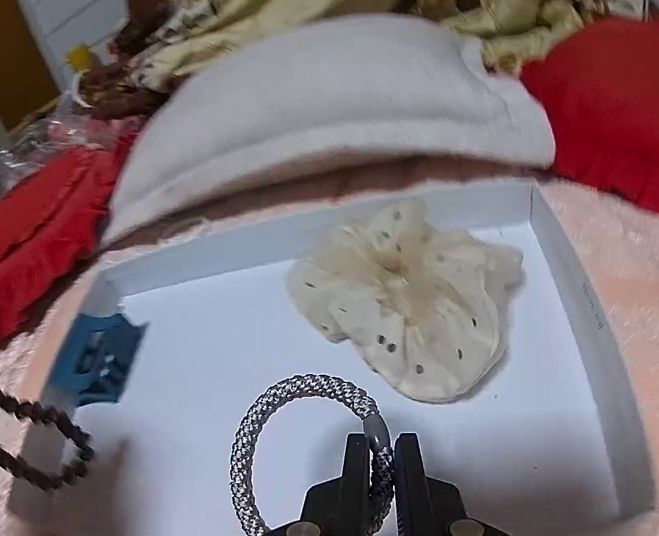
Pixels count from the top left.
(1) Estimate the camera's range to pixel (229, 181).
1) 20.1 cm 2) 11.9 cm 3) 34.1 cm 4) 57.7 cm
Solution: 3) 34.1 cm
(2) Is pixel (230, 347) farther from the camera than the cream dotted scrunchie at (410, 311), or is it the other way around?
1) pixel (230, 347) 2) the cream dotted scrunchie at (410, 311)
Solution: 1) pixel (230, 347)
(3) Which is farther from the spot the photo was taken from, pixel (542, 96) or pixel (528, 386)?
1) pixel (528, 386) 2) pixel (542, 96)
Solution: 2) pixel (542, 96)
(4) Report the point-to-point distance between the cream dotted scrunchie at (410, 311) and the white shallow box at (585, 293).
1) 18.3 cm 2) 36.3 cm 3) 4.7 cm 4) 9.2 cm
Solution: 4) 9.2 cm
